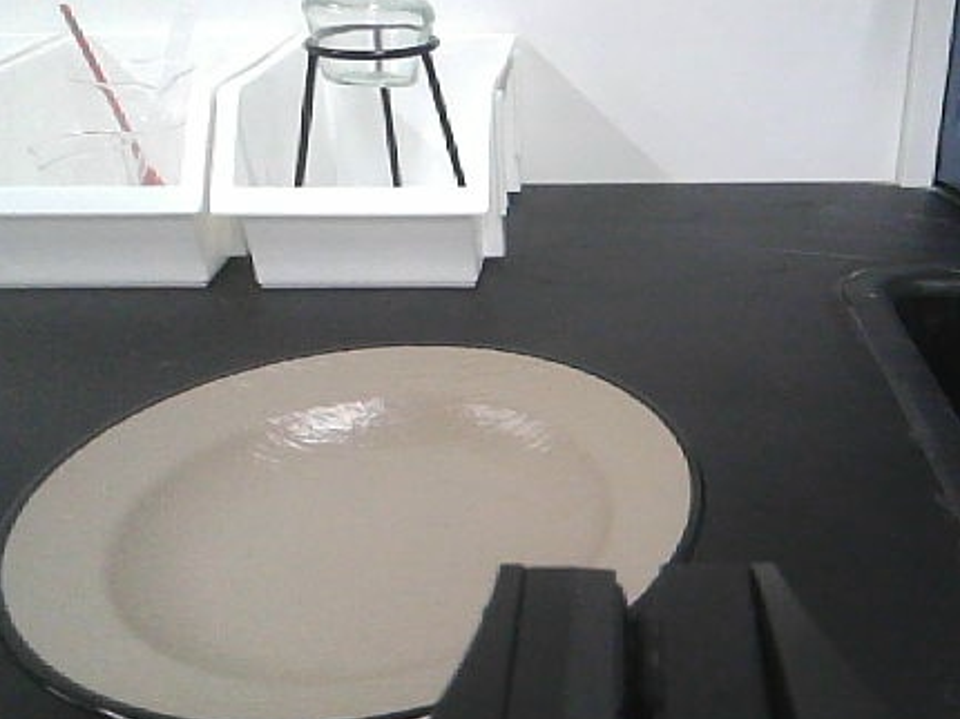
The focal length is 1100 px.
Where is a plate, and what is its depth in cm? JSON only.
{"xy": [331, 528], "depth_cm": 39.8}
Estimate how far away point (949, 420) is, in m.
0.520
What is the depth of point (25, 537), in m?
0.350
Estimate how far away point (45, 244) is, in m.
0.644
